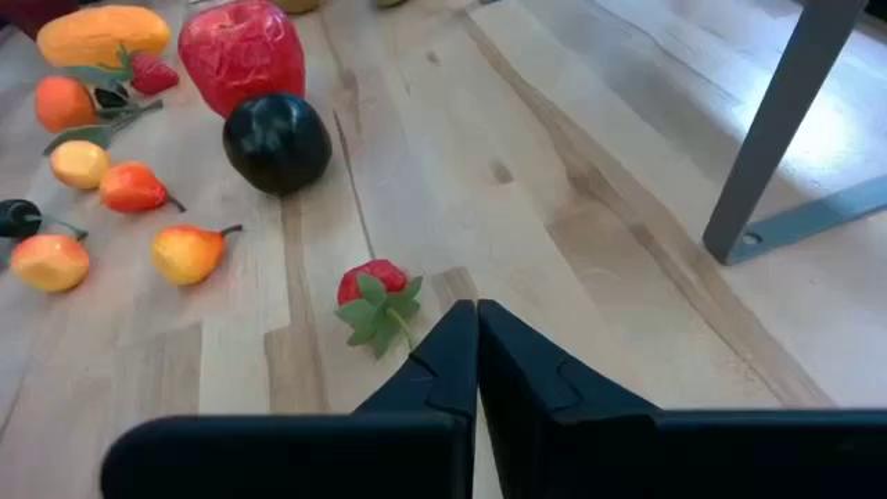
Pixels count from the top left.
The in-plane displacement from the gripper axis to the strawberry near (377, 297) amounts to 3.6 centimetres to the left and 2.6 centimetres down.
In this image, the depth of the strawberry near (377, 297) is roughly 18.1 centimetres.
